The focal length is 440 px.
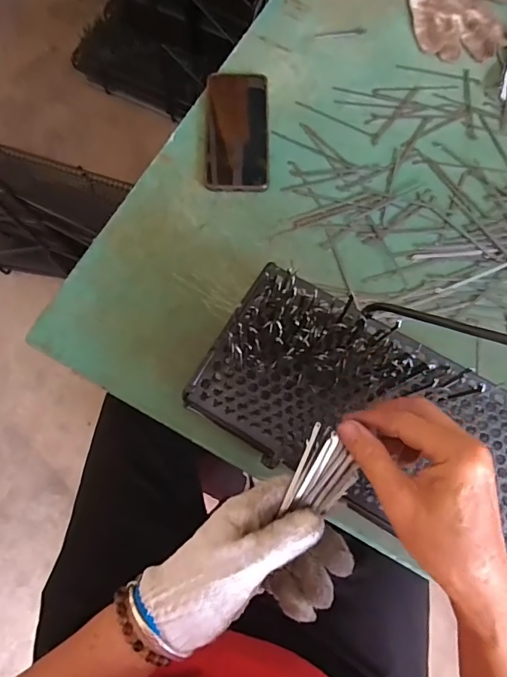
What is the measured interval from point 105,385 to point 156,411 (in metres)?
0.062

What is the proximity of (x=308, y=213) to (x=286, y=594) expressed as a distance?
38.6cm

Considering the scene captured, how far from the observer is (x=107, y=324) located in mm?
474

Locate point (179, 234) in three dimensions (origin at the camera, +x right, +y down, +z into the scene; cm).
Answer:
(-8.5, -11.9, 50.5)

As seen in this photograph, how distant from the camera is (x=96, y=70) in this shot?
1.308m

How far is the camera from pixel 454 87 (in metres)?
0.569

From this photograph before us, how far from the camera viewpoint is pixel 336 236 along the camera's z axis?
1.653 ft

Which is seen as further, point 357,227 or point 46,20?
point 46,20

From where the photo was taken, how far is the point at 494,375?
45.9 cm

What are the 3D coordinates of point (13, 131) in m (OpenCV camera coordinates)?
(-0.770, -0.663, 1.414)

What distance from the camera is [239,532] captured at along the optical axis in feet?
0.981

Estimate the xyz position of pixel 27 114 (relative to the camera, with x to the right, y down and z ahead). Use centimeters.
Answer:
(-73.0, -72.2, 142.2)

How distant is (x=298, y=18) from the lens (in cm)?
59.6

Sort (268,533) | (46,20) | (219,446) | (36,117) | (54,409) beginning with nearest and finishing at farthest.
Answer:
(268,533) → (219,446) → (54,409) → (36,117) → (46,20)

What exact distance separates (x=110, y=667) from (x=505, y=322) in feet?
1.540

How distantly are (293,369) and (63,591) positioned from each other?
360mm

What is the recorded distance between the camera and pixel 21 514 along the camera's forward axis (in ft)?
3.254

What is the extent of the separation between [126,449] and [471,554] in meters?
0.404

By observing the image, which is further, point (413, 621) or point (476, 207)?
point (476, 207)

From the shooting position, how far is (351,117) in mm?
553

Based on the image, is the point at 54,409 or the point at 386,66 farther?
the point at 54,409

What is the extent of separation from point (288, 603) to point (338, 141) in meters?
0.493

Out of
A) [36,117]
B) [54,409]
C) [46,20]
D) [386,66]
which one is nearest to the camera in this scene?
[386,66]
